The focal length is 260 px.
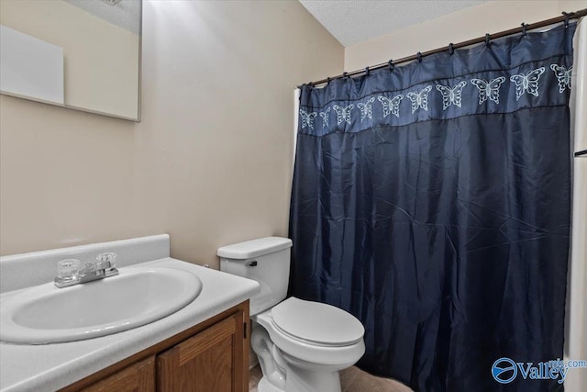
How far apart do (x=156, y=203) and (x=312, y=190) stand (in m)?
0.97

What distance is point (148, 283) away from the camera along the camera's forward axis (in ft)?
2.97

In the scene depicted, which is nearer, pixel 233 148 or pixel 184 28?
pixel 184 28

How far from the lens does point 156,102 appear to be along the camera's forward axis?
1098 millimetres

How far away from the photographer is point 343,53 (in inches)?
96.3

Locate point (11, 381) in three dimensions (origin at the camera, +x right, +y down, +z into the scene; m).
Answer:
(-0.44, 0.29, 0.41)

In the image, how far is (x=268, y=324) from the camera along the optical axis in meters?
1.32

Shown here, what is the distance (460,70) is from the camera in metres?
1.31

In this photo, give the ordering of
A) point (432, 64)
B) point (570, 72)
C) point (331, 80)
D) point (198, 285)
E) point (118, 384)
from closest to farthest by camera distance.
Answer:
point (118, 384) < point (198, 285) < point (570, 72) < point (432, 64) < point (331, 80)

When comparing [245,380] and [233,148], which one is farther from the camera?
[233,148]

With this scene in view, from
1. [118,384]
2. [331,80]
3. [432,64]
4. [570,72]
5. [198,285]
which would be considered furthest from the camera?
[331,80]

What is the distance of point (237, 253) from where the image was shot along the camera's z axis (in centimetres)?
130

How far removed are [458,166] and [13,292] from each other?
177cm

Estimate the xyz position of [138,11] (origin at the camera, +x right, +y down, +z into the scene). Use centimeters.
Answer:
(-60, -72, 101)

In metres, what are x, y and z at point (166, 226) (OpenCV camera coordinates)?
(-0.55, 0.13, 1.14)

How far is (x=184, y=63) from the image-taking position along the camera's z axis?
1.20 meters

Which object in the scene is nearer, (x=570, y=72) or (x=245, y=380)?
(x=245, y=380)

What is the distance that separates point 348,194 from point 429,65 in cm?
82

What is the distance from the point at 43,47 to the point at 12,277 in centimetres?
69

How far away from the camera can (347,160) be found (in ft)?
5.46

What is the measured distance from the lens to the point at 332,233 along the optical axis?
1.71m

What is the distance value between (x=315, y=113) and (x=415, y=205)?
34.8 inches

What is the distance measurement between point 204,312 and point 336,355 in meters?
0.71
